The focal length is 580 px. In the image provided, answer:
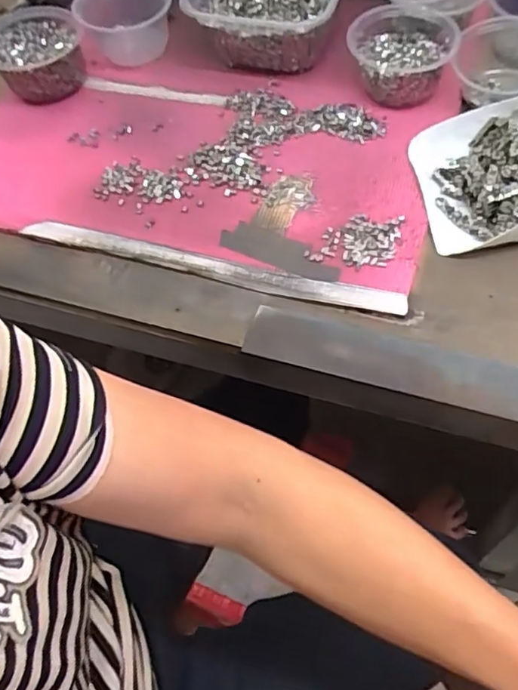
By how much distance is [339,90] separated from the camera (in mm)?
628

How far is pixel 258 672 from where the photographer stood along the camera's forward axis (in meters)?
0.50

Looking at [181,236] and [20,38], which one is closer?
[181,236]

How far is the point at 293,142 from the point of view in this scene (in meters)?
0.60

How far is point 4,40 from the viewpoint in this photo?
0.68 metres

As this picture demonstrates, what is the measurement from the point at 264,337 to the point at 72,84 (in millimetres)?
410

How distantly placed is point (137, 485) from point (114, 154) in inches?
17.03

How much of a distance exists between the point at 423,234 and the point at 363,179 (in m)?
0.09

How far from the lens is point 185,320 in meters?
0.53

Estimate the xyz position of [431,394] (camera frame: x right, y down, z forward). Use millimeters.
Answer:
(138, 39, 450)

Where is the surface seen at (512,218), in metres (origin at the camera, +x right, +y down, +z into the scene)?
(0.228, -0.114, 0.496)

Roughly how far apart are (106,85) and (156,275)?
28.9 cm

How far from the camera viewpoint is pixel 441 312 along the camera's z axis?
494mm

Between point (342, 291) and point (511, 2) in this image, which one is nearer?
point (342, 291)

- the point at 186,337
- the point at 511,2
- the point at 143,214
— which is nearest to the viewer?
the point at 186,337

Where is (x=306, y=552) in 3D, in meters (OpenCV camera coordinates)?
(0.028, 0.116, 0.327)

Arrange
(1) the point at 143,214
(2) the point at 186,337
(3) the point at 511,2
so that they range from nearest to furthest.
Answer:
(2) the point at 186,337 < (1) the point at 143,214 < (3) the point at 511,2

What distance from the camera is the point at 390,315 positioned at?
0.49m

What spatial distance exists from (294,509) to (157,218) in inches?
13.82

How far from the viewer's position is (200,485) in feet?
1.07

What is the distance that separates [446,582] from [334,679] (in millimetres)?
249

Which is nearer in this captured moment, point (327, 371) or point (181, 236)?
point (327, 371)

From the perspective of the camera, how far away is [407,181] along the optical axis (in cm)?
56.3
